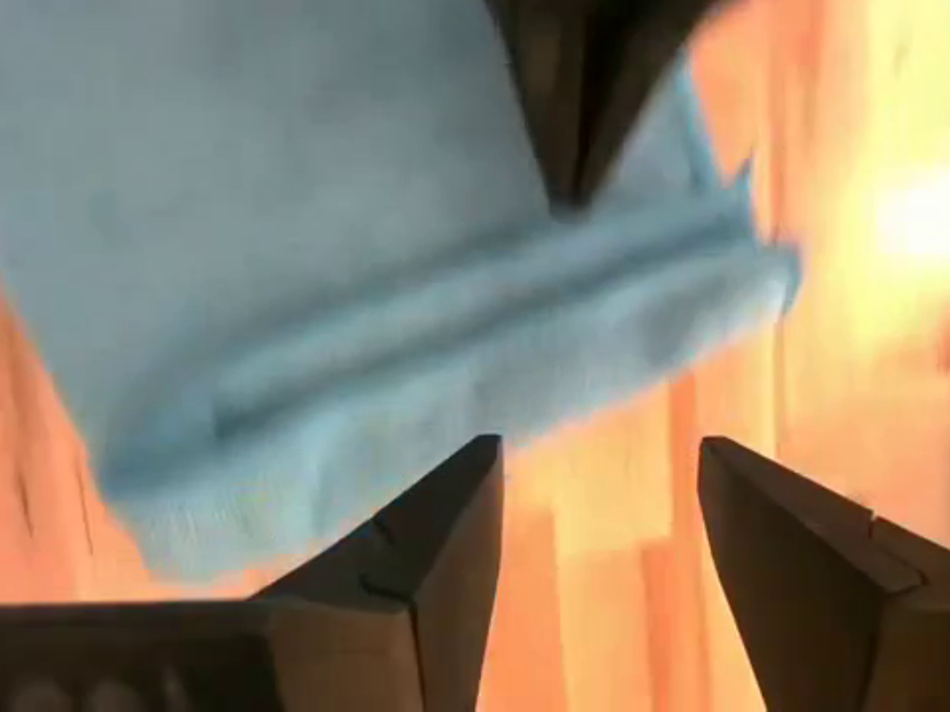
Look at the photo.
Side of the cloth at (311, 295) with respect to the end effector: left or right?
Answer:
My answer: left.
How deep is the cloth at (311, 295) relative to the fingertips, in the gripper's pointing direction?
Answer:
About 3.1 inches along the axis.
